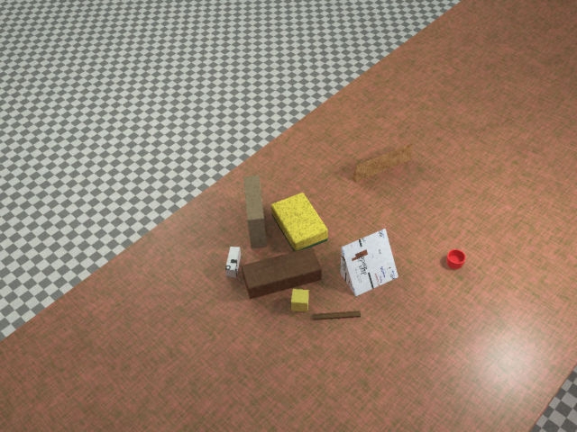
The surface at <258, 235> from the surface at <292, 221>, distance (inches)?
3
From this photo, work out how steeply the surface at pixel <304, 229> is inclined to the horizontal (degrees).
0
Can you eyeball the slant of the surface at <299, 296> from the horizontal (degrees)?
0
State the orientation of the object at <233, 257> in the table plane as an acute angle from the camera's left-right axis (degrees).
84
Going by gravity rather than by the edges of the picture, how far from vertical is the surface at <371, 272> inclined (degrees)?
36
